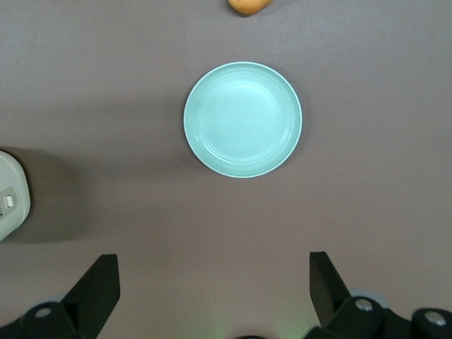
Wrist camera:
Q: Tell me if the tool tip is pointed at the plate @ (242, 120) with no more than 20 mm of miss.
A: nope
Q: In the approach direction, what's the distance between the fingertips and the plate @ (242, 120)? In millimetres, please. Answer in a sentence.
A: Counting only the direction the gripper points, the plate @ (242, 120) is ahead of the jaw tips by 411 mm.
